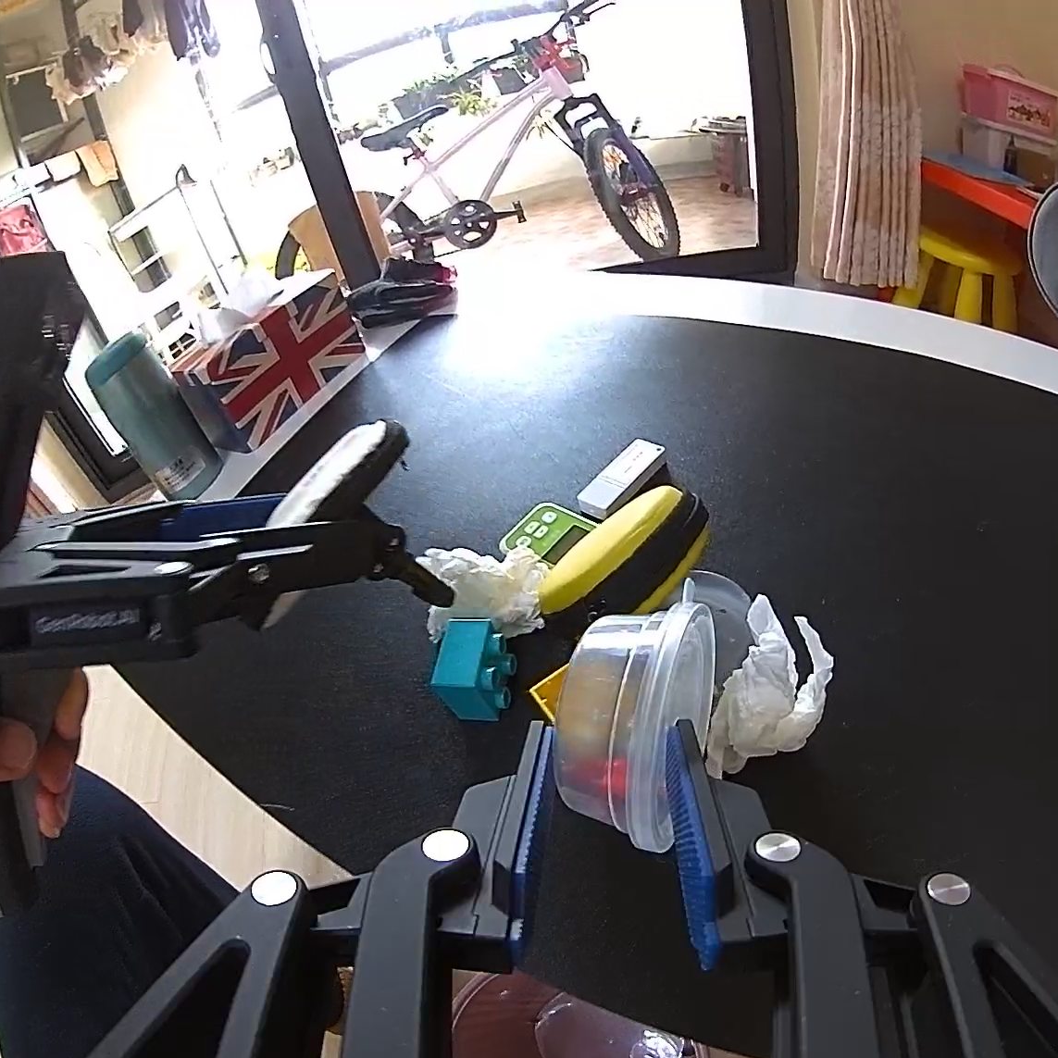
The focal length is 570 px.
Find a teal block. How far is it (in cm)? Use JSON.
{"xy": [475, 665], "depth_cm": 21.5}
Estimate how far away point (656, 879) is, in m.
0.186
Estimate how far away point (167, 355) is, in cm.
197.2
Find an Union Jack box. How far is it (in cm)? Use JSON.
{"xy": [300, 348], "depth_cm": 42.6}
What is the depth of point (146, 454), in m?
0.352
